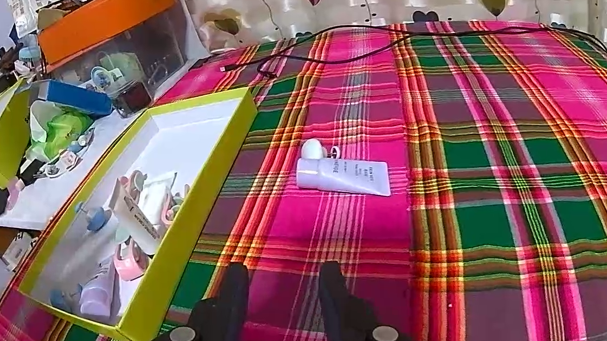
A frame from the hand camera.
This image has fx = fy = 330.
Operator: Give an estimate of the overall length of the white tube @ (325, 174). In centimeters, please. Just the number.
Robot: 7.0
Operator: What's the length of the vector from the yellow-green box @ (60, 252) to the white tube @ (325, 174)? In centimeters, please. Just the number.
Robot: 25.9
